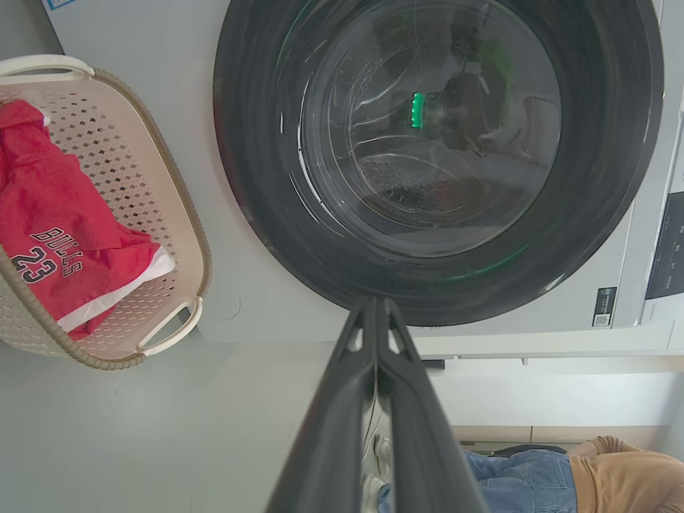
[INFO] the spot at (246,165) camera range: 42.6 centimetres
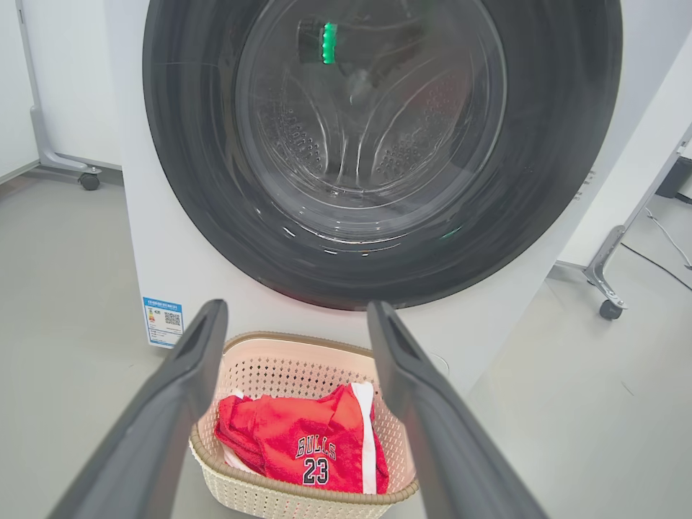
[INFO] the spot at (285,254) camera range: 45.5 centimetres
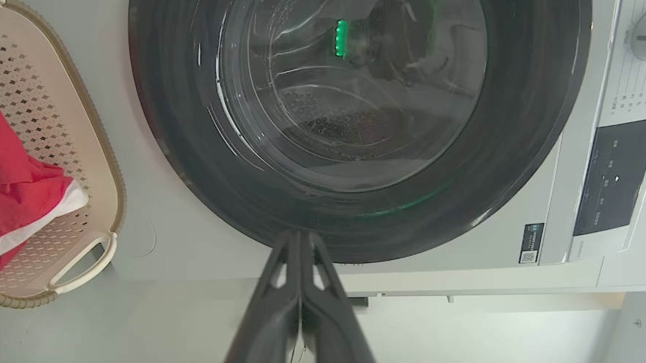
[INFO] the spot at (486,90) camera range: 40.5 centimetres
